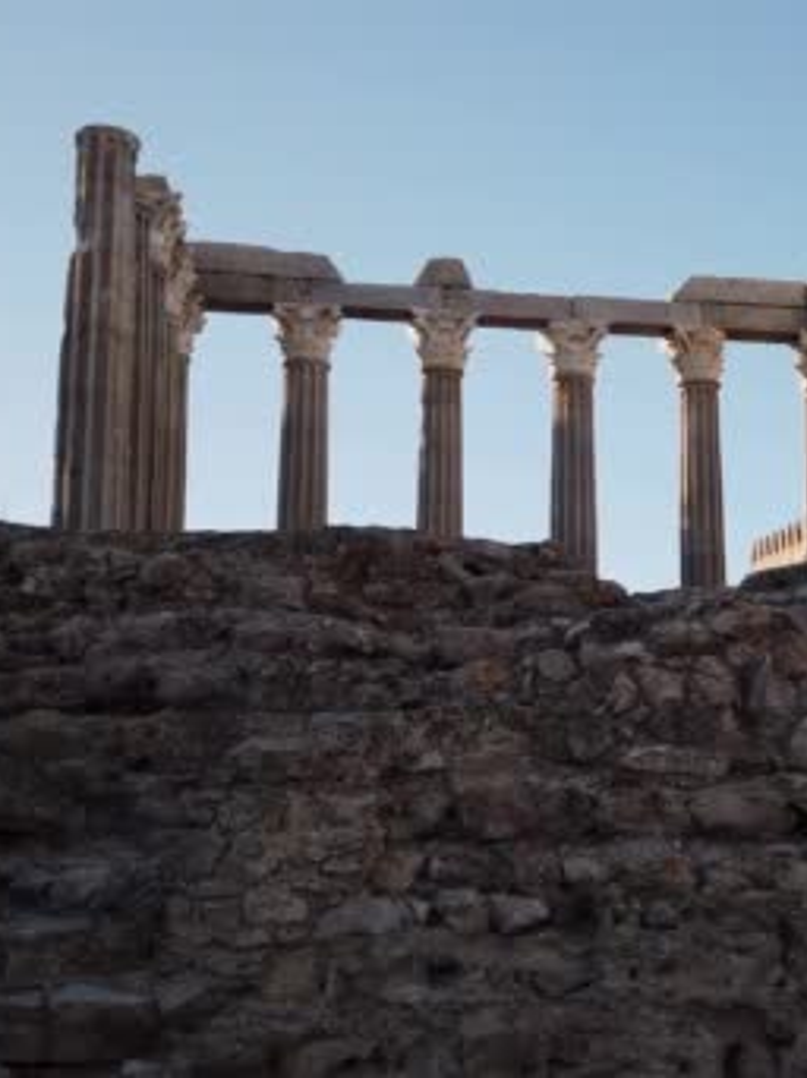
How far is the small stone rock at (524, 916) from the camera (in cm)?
696.5
